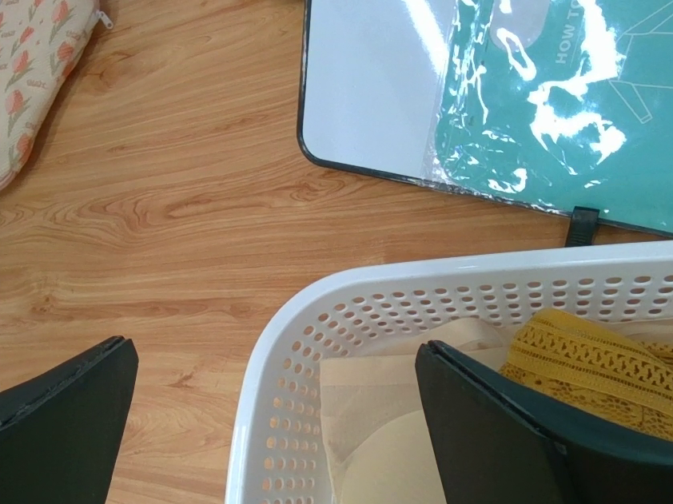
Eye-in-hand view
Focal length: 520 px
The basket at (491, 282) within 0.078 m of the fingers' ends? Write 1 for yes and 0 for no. 0
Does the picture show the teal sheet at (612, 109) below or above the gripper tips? above
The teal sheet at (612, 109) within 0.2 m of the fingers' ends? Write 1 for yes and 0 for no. 0
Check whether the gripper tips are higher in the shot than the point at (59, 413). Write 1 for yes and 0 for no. 1
